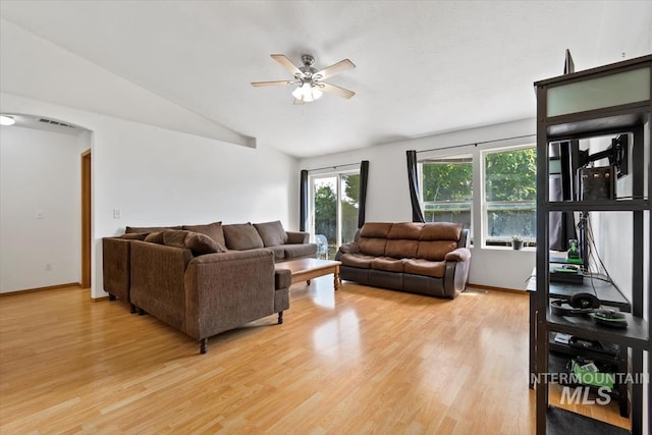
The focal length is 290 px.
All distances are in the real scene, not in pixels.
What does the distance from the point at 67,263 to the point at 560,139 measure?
20.6 feet

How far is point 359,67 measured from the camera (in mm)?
3236

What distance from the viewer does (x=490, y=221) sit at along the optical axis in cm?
438

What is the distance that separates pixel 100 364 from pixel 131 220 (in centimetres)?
251

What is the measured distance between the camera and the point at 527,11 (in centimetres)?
226

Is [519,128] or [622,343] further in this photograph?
[519,128]

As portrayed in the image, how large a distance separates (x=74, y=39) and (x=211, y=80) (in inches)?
61.4

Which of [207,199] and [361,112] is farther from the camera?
[207,199]

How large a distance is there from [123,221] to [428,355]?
4213 millimetres

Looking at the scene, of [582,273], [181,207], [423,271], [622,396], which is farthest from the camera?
[181,207]

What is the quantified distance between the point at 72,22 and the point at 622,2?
4962 millimetres

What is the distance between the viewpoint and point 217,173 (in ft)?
17.2

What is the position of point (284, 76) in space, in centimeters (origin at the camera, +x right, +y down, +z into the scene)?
(-52, -178, 368)

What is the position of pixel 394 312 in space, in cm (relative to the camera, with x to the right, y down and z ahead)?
(77, 106, 325)

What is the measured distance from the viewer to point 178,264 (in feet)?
7.74

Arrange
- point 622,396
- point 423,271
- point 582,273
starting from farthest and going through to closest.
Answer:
1. point 423,271
2. point 582,273
3. point 622,396

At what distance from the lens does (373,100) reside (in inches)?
154

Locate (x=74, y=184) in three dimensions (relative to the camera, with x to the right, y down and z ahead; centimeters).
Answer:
(-406, -53, 469)

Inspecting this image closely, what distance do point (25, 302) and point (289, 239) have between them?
3.88 meters

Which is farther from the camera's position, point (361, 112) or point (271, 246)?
point (271, 246)

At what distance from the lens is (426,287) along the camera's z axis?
379cm

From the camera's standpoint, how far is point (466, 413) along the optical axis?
5.28ft

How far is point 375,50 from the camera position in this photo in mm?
2922
